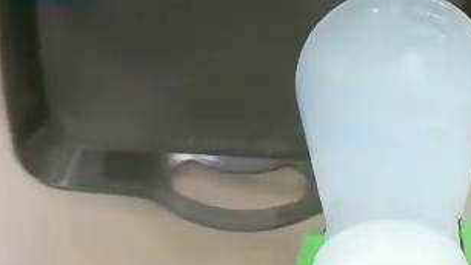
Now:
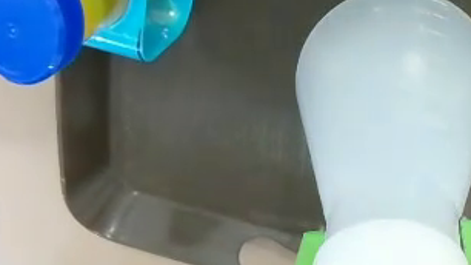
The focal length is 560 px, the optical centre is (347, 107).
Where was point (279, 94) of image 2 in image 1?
[177, 24]
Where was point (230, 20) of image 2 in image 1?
out of view
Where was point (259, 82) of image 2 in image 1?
[159, 16]
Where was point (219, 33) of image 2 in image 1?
out of view
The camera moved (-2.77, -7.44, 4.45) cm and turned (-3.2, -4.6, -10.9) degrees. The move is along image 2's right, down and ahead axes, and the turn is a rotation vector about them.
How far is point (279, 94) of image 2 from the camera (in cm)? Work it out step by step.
In image 1: (177, 24)
Lens distortion: too large to triangulate
Depth by eye ≈ 26.8 cm
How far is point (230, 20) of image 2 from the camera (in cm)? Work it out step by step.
In image 1: out of view, so can't triangulate
Depth by eye ≈ 25.2 cm
